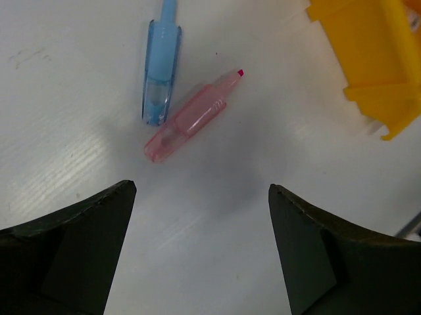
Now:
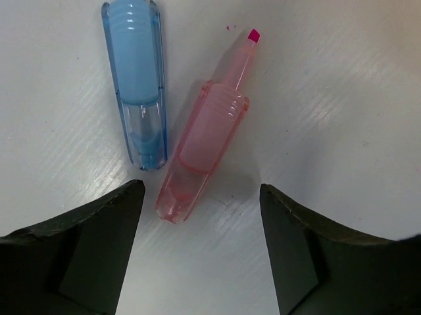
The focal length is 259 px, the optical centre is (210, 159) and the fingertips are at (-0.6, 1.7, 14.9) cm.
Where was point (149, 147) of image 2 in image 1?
[156, 110]
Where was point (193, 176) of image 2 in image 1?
[177, 135]
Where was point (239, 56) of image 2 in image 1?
[229, 79]
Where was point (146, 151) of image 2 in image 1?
[153, 111]
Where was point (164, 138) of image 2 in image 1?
[166, 108]
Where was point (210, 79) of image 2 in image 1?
[211, 84]
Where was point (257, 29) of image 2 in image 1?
[243, 70]
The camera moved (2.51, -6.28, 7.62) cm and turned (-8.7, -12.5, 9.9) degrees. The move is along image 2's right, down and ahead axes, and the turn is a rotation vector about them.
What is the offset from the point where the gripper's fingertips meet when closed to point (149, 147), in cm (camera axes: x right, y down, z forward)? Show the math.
Same point in image 1: (156, 110)
Lens distortion: small
Without the rotation = (156, 110) rotated by (8.7, 12.5, -9.9) degrees = (201, 75)
Disparity in y = 75 - 147 = -72 px
Pixels from centre = 75 - 159 = -84 px
Depth = (focal length * move down - pixels from centre * move ahead) / disparity = (259 * (-6.28) - (-84) * 7.62) / (-72) = (-1626.52 - (-640.08)) / (-72) = -986.44 / (-72) = 13.7 cm
Right of the camera = (x - centre x) * depth / focal length = (149 - 210) * 13.7 / 259 = -3.2 cm
Down from the camera = (y - centre y) * depth / focal length = (147 - 159) * 13.7 / 259 = -0.6 cm
From the fingertips = (right, down, depth) - fingertips = (-3.2, -0.6, 13.7) - (-0.6, 1.7, 14.9) = (-2.6, -2.3, -1.2) cm
Would the fingertips close on that exact spot? no
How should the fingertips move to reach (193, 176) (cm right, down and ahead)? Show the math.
Same point in image 1: (177, 135)
Lens distortion: small
Without the rotation = (177, 135) rotated by (8.7, 12.5, -9.9) degrees = (226, 96)
Disparity in y = 96 - 176 = -80 px
Pixels from centre = 96 - 159 = -63 px
Depth = (focal length * move down - pixels from centre * move ahead) / disparity = (259 * (-6.28) - (-63) * 7.62) / (-80) = (-1626.52 - (-480.06)) / (-80) = -1146.46 / (-80) = 14.3 cm
Right of the camera = (x - centre x) * depth / focal length = (193 - 210) * 14.3 / 259 = -0.9 cm
Down from the camera = (y - centre y) * depth / focal length = (176 - 159) * 14.3 / 259 = 0.9 cm
From the fingertips = (right, down, depth) - fingertips = (-0.9, 0.9, 14.3) - (-0.6, 1.7, 14.9) = (-0.3, -0.8, -0.6) cm
Would the fingertips close on that exact spot? yes
